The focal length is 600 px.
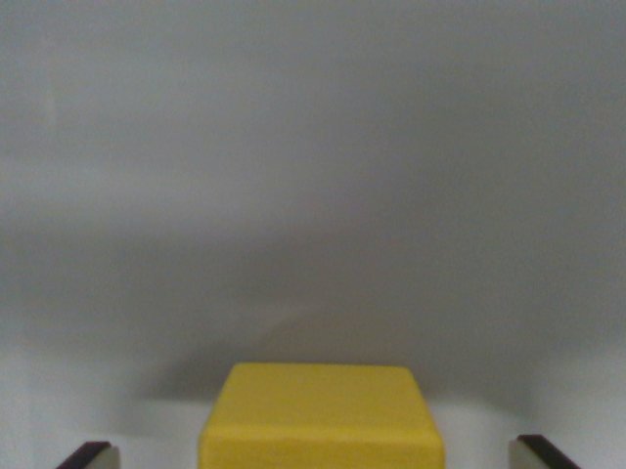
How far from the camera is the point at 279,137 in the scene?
0.15m

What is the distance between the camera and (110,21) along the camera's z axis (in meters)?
0.15

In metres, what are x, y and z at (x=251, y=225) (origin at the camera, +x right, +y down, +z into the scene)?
(-0.017, -0.004, 0.152)

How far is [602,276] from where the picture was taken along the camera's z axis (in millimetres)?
155

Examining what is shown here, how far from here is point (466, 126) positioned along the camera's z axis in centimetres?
15.1

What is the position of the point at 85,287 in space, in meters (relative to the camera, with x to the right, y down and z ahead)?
(-0.059, 0.012, 0.153)

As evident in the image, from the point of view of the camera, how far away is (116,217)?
5.97 inches

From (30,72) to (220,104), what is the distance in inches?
1.83

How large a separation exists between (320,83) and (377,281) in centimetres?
5.2

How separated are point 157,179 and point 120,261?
0.076 feet

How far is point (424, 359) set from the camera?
156mm

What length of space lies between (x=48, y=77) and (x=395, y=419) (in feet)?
0.38

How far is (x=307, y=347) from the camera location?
0.510ft

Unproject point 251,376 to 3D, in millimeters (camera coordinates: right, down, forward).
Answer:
(-16, 34, 148)

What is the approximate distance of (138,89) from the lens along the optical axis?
0.15 m

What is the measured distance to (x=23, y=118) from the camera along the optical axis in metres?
0.15

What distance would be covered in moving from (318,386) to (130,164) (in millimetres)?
72

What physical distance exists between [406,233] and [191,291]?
57 millimetres
